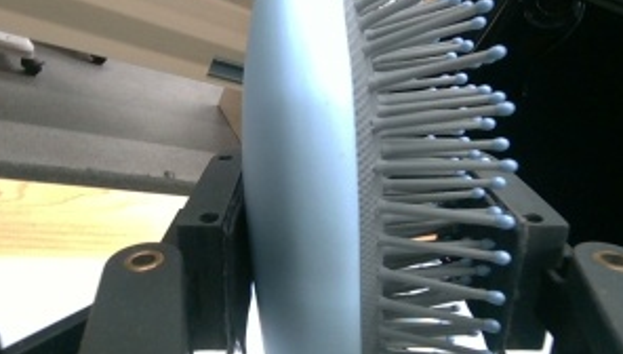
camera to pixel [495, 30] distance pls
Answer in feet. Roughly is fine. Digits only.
4
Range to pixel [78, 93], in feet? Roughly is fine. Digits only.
5
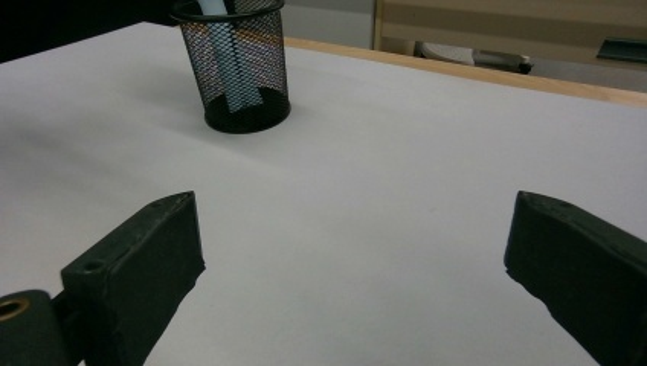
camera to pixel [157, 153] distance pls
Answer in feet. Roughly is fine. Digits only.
1
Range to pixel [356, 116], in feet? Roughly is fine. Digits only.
1
